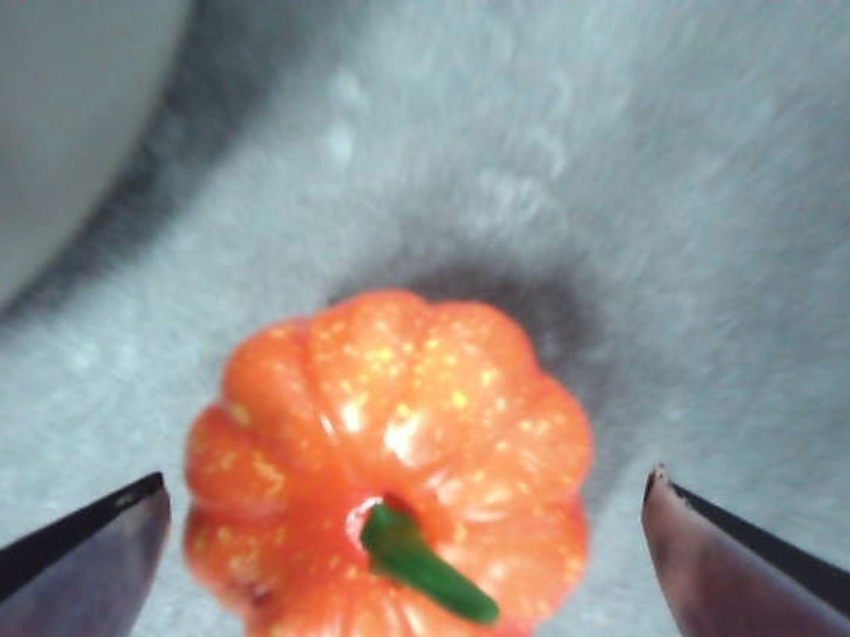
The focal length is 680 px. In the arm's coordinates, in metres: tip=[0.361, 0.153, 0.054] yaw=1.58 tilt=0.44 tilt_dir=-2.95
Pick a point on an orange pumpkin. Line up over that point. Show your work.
Orange pumpkin: at (388, 456)
Going straight down, the gripper lands at: (408, 491)
Error right in the picture ≈ -0.003 m
Error up in the picture ≈ 0.008 m
Picture right, in the arm's axes = (cos(yaw), sin(yaw)) = (cos(1.58), sin(1.58)) = (-0.009, 1.000)
Picture up, in the arm's axes = (-sin(yaw), cos(yaw)) = (-1.000, -0.009)
Move = error right × picture right + error up × picture up = -0.003 × (-0.009, 1.000) + 0.008 × (-1.000, -0.009) = (-0.008, -0.003) m
New position = tip + move = (0.361, 0.153) + (-0.008, -0.003) = (0.353, 0.150) m
Distance to move = √((-0.008)² + (-0.003)²) = 0.009 m
Lined up before moving (within 0.02 m)? 0.009 < 0.02, so yes
